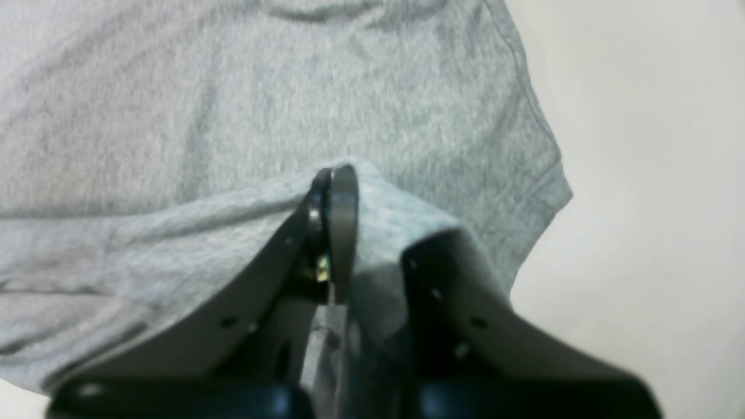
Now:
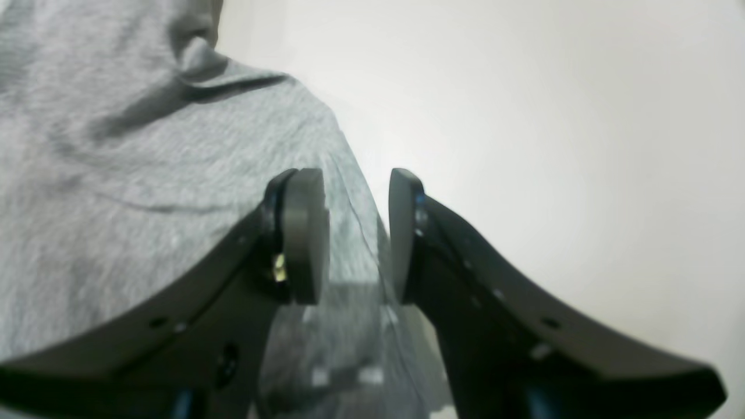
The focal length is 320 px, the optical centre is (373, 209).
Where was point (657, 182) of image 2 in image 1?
[636, 175]
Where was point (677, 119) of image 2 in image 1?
[655, 110]
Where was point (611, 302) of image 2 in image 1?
[591, 299]
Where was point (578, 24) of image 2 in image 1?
[542, 31]
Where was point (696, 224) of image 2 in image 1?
[686, 215]
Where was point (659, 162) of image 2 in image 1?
[637, 155]
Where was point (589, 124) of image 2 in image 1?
[557, 125]
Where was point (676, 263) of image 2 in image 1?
[663, 257]
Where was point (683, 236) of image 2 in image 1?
[670, 229]
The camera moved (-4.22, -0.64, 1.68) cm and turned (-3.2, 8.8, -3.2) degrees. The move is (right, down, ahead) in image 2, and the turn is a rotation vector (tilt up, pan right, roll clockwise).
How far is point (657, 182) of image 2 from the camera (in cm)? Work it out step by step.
Same point in image 1: (636, 175)
Lens distortion: small
Corrected for the turn = (636, 175) rotated by (3.2, -8.8, 3.2) degrees = (565, 173)
Parallax in x = 565 − 657 = -92 px
Pixels from centre = 565 − 373 = 192 px
Depth = (focal length × move right − pixels from centre × move ahead) ÷ parallax = (320 × (-4.22) − 192 × 1.68) ÷ (-92) = (-1350.4 − 322.56) ÷ (-92) = -1672.96 ÷ (-92) = 18.2 cm
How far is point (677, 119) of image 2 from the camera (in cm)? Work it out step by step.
Same point in image 1: (655, 110)
Lens distortion: small
Corrected for the turn = (655, 110) rotated by (3.2, -8.8, 3.2) degrees = (586, 116)
Parallax in x = 586 − 677 = -91 px
Pixels from centre = 586 − 373 = 213 px
Depth = (focal length × move right − pixels from centre × move ahead) ÷ parallax = (320 × (-4.22) − 213 × 1.68) ÷ (-91) = (-1350.4 − 357.84) ÷ (-91) = -1708.24 ÷ (-91) = 18.8 cm
